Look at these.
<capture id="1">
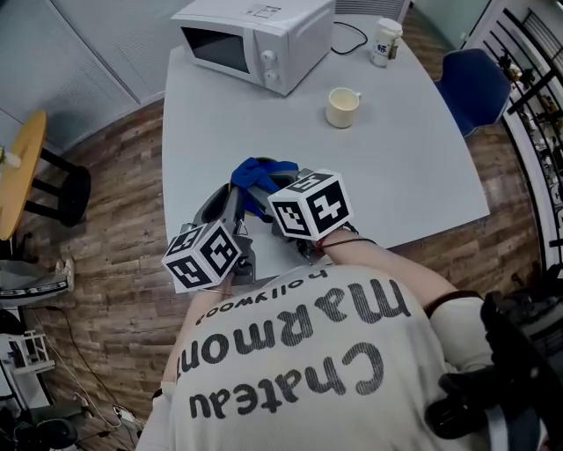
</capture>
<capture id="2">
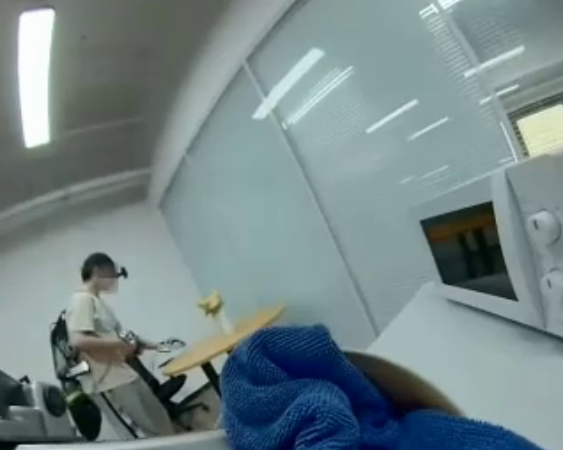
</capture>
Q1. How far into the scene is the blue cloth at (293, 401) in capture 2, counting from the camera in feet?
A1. around 0.3 feet

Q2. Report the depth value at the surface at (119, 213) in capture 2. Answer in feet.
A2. around 10.2 feet

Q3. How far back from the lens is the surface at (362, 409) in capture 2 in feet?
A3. around 0.3 feet

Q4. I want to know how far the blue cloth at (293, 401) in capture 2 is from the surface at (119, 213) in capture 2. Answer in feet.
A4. around 11.8 feet

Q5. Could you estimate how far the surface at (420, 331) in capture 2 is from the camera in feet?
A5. around 1.6 feet

